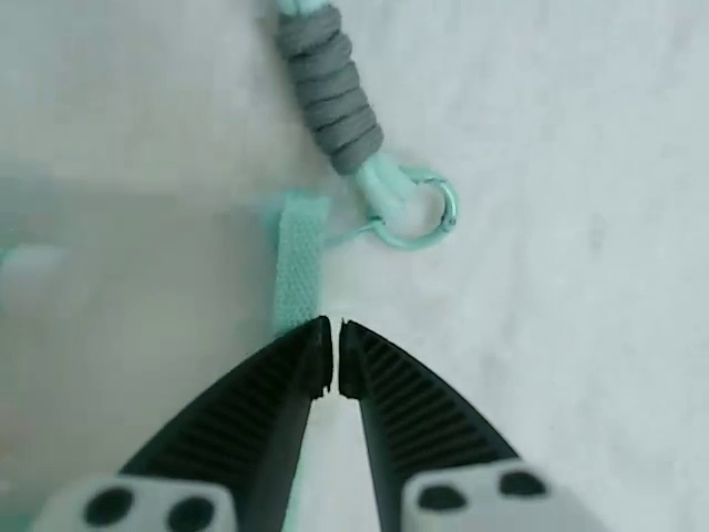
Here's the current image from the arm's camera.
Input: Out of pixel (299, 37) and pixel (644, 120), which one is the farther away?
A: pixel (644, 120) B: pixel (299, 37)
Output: A
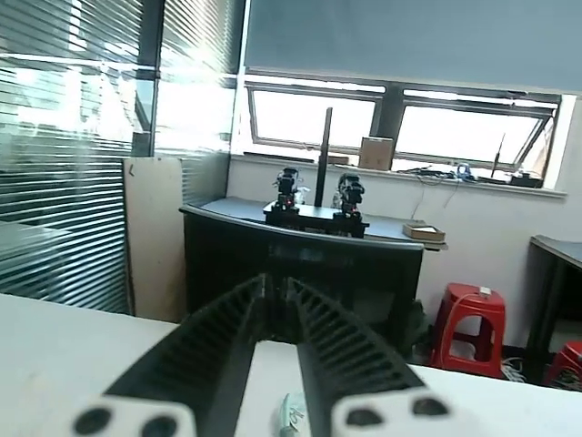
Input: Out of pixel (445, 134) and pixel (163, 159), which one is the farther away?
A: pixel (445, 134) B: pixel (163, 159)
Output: A
